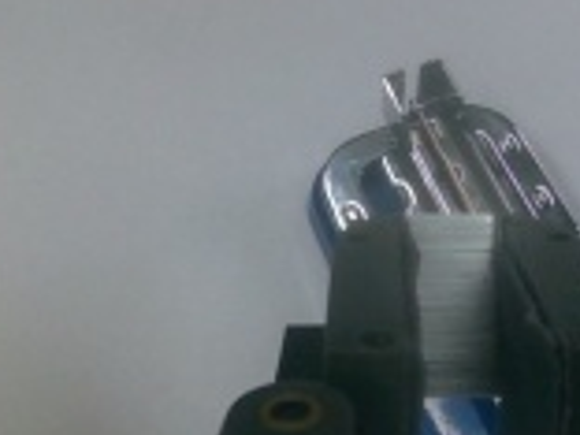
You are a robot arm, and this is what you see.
### Answer this for the image: the spot at (198,332) closer to the camera than the spot at (578,53)?
Options: No | Yes
Yes

### Is the spot at (236,366) nearer the camera than the spot at (198,165) is?
Options: Yes | No
Yes

### Distance from camera to the spot at (109,358): does it exceed 400 millimetres?
Options: Yes | No
No

### Checking: how far is the spot at (139,399) from my camera right now?
Options: 191 millimetres | 90 millimetres | 42 millimetres
191 millimetres

### Guess how far the spot at (131,210) is from the lens.
Options: 220 millimetres | 1489 millimetres | 787 millimetres | 416 millimetres
220 millimetres

